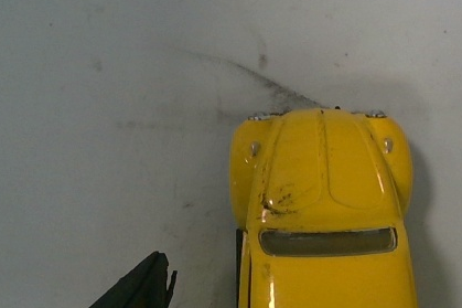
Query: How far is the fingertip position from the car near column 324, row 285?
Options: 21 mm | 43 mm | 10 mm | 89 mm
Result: 10 mm
